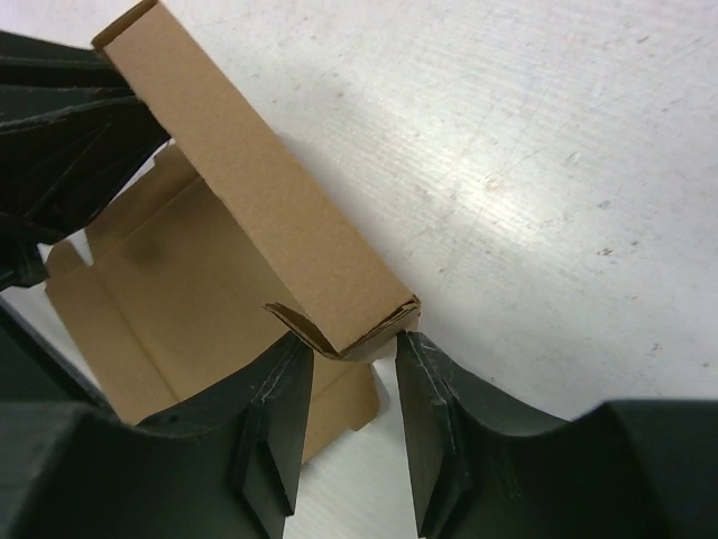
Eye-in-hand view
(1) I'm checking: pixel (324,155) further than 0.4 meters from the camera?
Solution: no
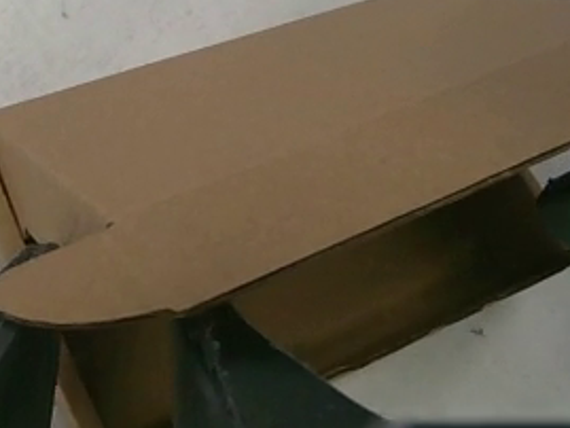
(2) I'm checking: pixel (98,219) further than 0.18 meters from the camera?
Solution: no
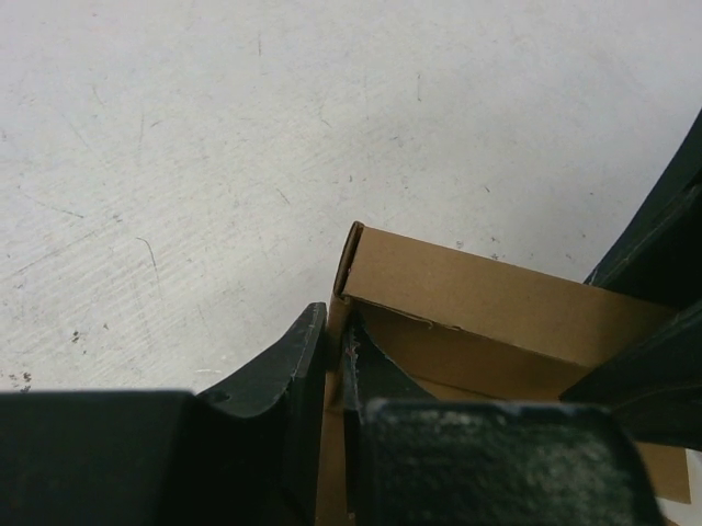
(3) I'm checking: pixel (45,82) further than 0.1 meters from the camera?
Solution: yes
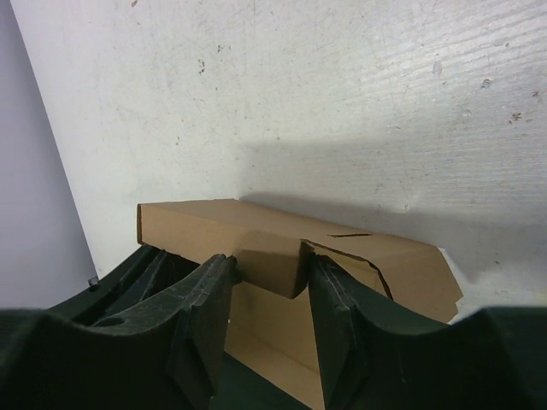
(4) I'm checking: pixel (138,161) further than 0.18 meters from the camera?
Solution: yes
